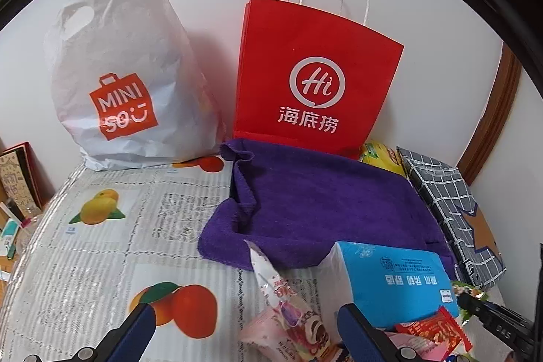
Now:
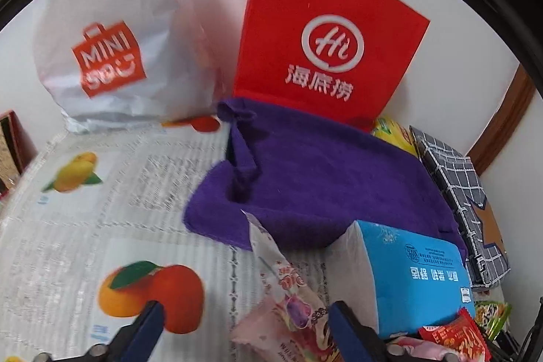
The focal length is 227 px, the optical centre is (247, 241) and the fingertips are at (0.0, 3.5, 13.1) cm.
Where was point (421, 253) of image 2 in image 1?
[397, 263]
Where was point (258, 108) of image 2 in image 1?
[255, 148]
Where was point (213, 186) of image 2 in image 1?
[221, 221]
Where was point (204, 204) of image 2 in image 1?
[214, 235]
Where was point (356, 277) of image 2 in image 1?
[338, 287]
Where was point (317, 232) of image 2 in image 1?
[308, 253]
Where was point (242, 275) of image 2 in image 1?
[247, 291]
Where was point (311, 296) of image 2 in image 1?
[301, 303]
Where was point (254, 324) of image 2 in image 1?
[257, 328]
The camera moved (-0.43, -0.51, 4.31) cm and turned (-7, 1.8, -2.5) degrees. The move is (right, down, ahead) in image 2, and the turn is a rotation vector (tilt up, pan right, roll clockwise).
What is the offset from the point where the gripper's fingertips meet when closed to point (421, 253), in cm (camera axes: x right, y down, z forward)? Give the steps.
Match in image 1: (397, 263)
Lens distortion: too large to triangulate
Depth ~ 14.1 cm
Right of the camera ~ 13.9 cm
Down from the camera ~ 0.9 cm
From the fingertips = (right, down, depth) - fingertips = (13.9, 0.9, 14.1) - (0.0, 3.5, 13.1) = (13.9, -2.6, 1.0) cm
Between the fingers? no
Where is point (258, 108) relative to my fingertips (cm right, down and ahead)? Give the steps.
Match in image 1: (255, 148)
Lens distortion: too large to triangulate
Depth ~ 27.2 cm
Right of the camera ~ 1.5 cm
Down from the camera ~ -18.3 cm
From the fingertips = (right, down, depth) - fingertips = (1.5, -18.3, 27.2) - (0.0, 3.5, 13.1) = (1.5, -21.8, 14.1) cm
Between the fingers? no
